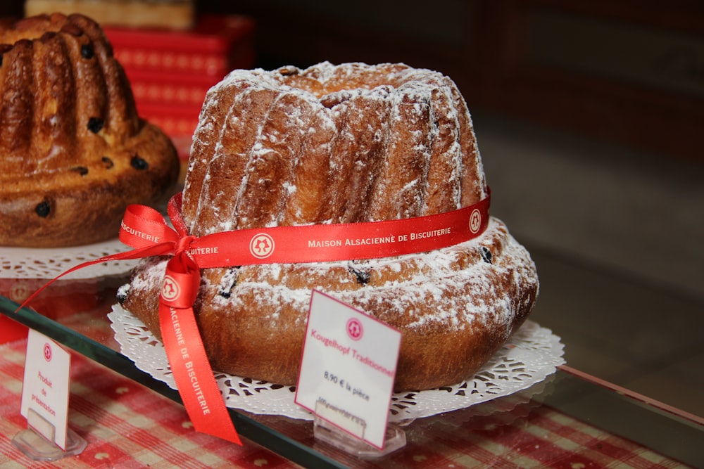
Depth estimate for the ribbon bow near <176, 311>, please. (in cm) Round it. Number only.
68

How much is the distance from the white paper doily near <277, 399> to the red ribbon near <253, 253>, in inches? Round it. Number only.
3

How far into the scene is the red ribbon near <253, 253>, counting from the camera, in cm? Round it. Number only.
67

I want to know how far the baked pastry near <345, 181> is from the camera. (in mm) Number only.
678

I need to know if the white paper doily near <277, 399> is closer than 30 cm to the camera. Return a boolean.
False

